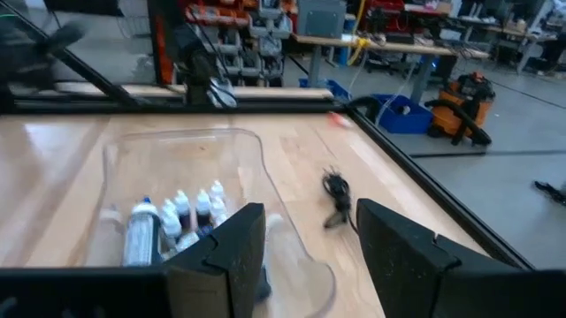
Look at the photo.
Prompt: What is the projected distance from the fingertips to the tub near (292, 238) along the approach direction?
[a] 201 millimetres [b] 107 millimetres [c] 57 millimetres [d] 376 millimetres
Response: a

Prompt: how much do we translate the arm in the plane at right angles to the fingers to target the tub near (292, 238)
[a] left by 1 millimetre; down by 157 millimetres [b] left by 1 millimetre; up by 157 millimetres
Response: a

